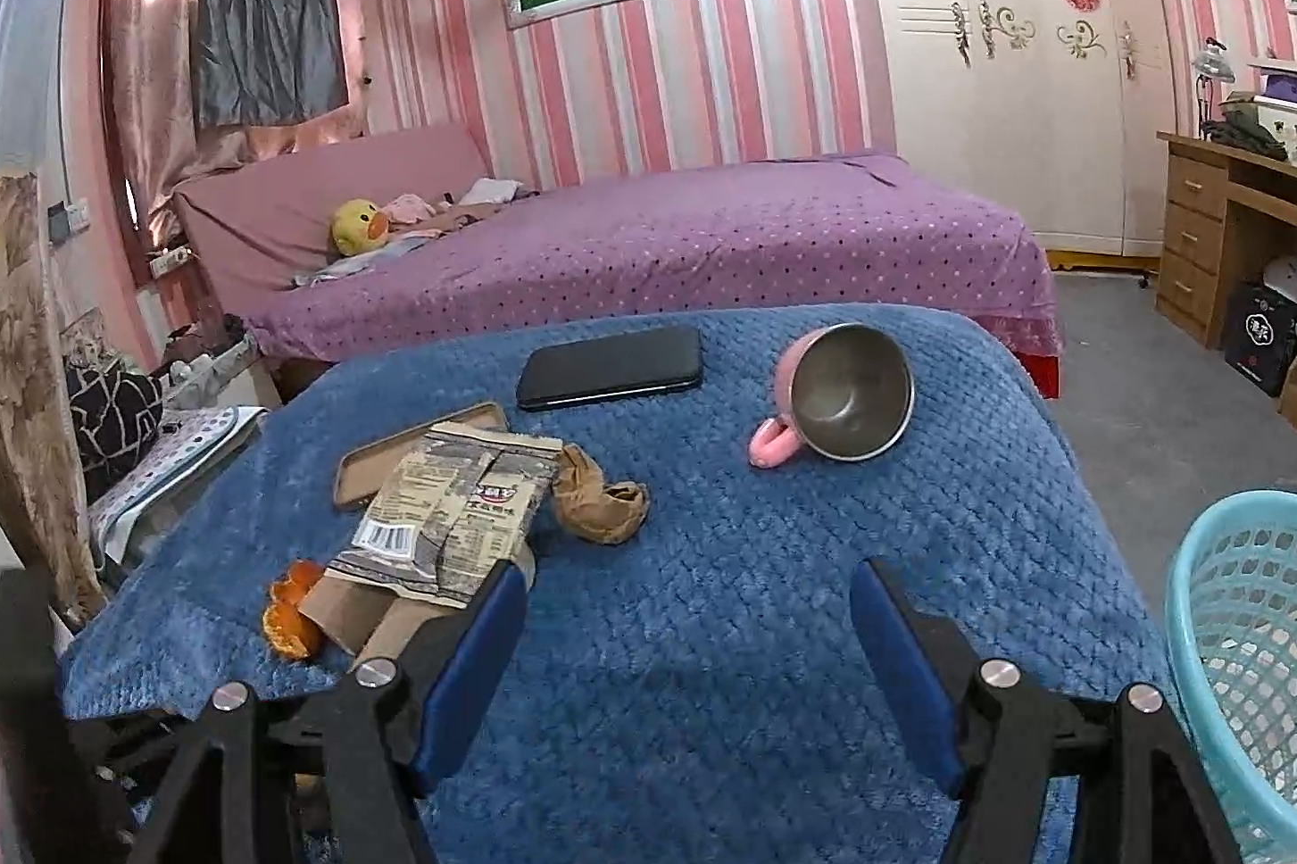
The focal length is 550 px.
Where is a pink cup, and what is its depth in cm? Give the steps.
Location: (843, 391)
Endpoints: (824, 328), (834, 458)
Size in the image = √((834 − 824)² + (458 − 328)²) = 130 px
Actual size ≈ 7.4 cm
Depth = focal length × actual size / size in the image = 550 × 7.4 / 130 = 31.3 cm
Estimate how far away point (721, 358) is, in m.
0.446
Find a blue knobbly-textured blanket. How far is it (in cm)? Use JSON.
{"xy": [685, 794], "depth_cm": 16.3}
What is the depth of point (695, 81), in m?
2.492
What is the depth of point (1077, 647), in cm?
17.1
